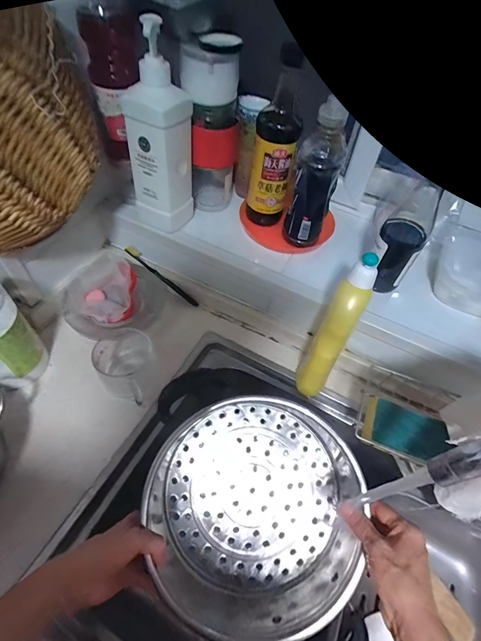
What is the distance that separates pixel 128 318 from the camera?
601mm

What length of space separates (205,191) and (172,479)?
0.527 meters

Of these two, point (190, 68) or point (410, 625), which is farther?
point (190, 68)

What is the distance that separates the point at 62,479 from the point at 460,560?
613 mm

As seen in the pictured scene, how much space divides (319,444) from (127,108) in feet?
1.788

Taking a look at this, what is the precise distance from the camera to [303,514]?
458mm

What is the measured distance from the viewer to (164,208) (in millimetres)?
562

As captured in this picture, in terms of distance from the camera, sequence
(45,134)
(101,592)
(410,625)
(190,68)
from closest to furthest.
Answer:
(410,625) → (101,592) → (45,134) → (190,68)

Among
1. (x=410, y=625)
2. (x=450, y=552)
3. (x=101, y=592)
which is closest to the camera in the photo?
(x=410, y=625)

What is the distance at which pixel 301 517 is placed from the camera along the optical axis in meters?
0.457

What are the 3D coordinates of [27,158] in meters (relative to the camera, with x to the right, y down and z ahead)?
(-0.254, -0.193, 0.400)

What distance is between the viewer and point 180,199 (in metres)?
0.583

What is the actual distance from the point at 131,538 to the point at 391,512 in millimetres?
283

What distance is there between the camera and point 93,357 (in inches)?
20.68

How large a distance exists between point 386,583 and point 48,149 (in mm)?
603

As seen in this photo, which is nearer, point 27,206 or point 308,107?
point 27,206

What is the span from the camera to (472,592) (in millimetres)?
496

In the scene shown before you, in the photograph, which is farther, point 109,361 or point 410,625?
point 109,361

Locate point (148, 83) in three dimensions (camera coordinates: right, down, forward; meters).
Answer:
(-0.123, -0.319, 0.450)

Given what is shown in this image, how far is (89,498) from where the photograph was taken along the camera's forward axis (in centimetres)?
45.6

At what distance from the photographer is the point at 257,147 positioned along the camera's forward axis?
538 mm

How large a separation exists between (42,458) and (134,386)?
0.165 meters

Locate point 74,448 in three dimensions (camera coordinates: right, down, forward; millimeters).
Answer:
(-250, 194, 505)
